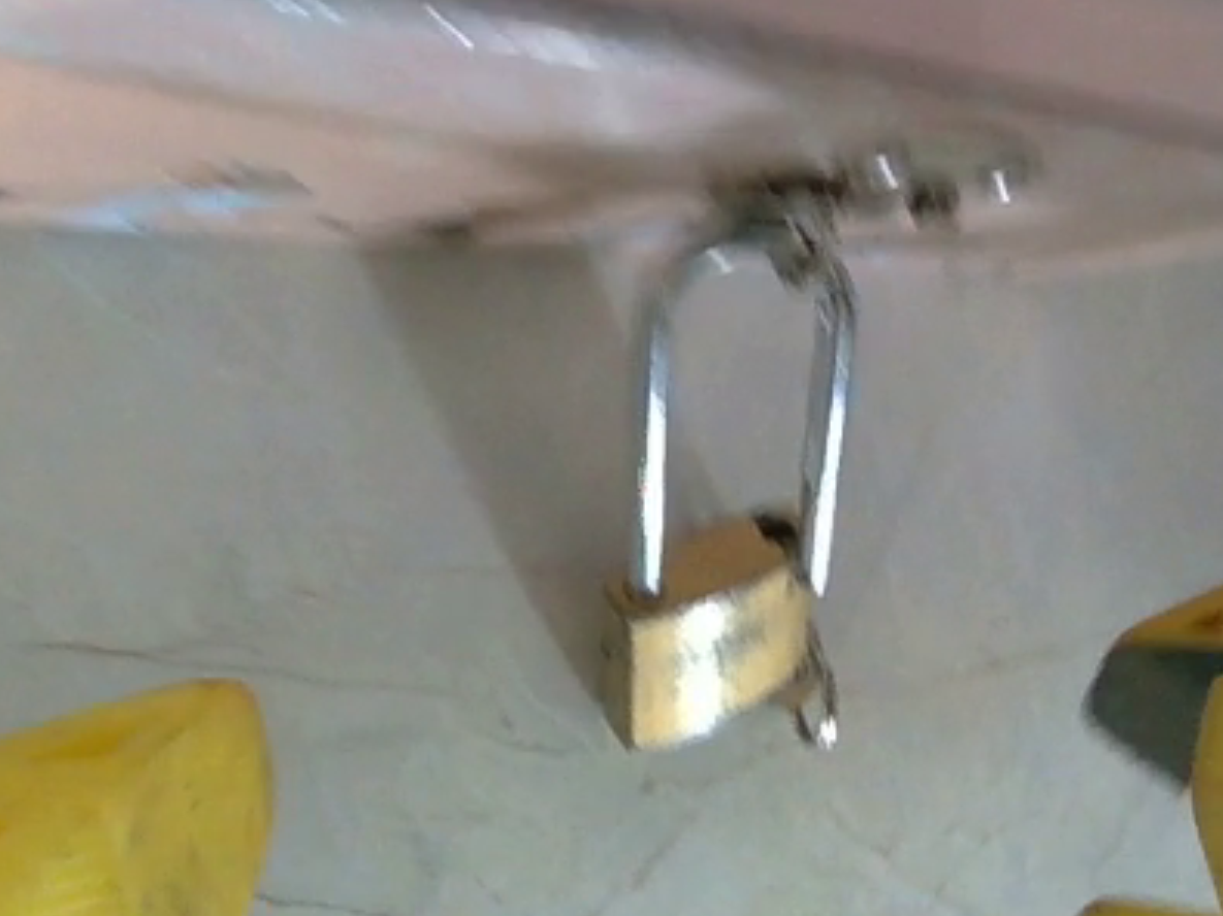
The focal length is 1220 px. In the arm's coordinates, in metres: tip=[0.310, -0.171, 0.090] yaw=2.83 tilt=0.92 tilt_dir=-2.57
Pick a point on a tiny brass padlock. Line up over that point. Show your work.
Tiny brass padlock: at (713, 629)
Spot straight below the gripper: (344, 675)
Error right in the picture ≈ 0.041 m
Error up in the picture ≈ 0.005 m
Picture right, in the arm's axes = (cos(yaw), sin(yaw)) = (cos(2.83), sin(2.83)) = (-0.952, 0.307)
Picture up, in the arm's axes = (-sin(yaw), cos(yaw)) = (-0.307, -0.952)
Move = error right · picture right + error up · picture up = 0.041 · (-0.952, 0.307) + 0.005 · (-0.307, -0.952) = (-0.041, 0.008) m
New position = tip + move = (0.310, -0.171) + (-0.041, 0.008) = (0.269, -0.163) m
Distance to move = √((-0.041)² + 0.008²) = 0.042 m
Lined up before moving (within 0.02 m)? 0.042 ≥ 0.02, so no
